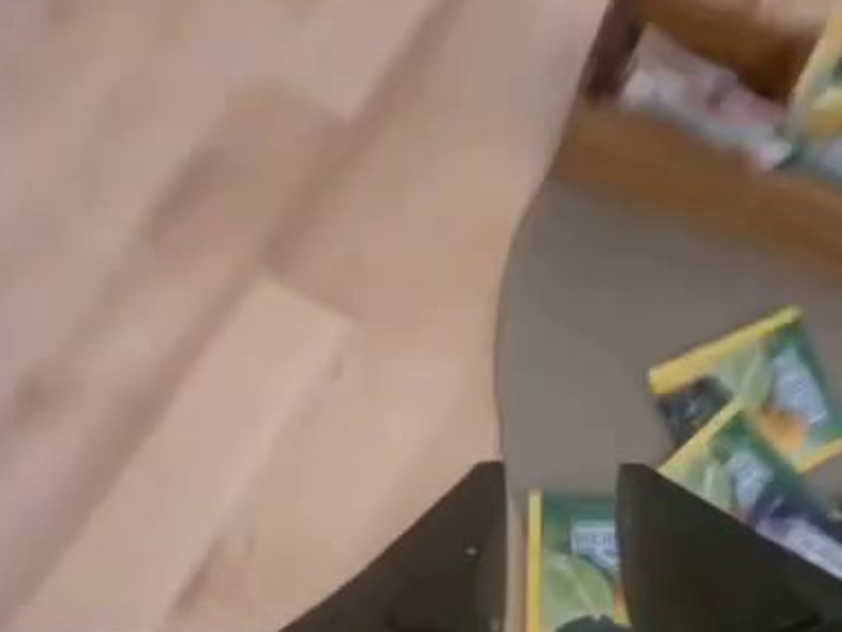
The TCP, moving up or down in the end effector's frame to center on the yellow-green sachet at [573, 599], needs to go 12.2 centimetres down.
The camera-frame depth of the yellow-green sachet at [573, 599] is 27.3 centimetres.
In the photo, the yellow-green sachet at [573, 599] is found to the right of the gripper.
